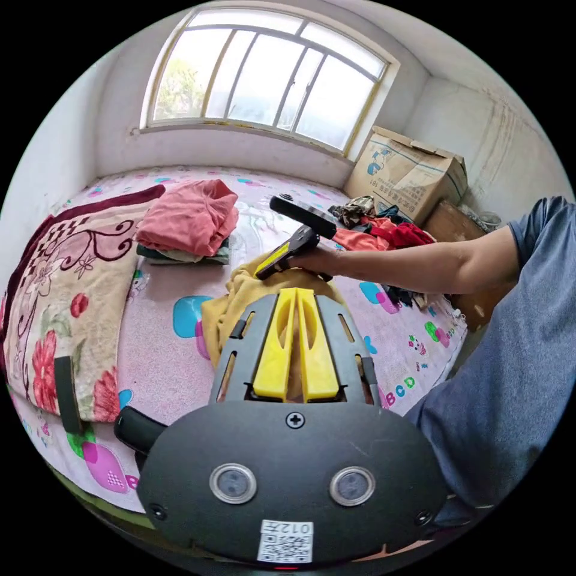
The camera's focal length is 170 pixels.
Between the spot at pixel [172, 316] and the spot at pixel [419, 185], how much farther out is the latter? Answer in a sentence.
The depth of the spot at pixel [419, 185] exceeds that of the spot at pixel [172, 316] by 25.1 in.
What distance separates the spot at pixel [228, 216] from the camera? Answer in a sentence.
From the viewpoint of this photo, the spot at pixel [228, 216] is 20.6 in away.
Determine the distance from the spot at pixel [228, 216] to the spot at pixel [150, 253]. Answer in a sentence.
A string stretched from the spot at pixel [228, 216] to the spot at pixel [150, 253] would measure 11.2 in.
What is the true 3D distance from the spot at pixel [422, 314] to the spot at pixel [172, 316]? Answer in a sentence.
The 3D distance between the spot at pixel [422, 314] and the spot at pixel [172, 316] comes to 42.5 in.
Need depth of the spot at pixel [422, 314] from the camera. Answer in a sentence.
From the lens, the spot at pixel [422, 314] is about 28.9 in away.
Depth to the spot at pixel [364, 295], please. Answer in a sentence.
From the viewpoint of this photo, the spot at pixel [364, 295] is 26.1 in away.
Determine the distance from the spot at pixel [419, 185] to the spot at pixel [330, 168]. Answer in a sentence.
The direct distance between the spot at pixel [419, 185] and the spot at pixel [330, 168] works out to 42.9 in.
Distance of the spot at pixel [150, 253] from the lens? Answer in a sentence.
From the look of it, the spot at pixel [150, 253] is 16.1 in from the camera.
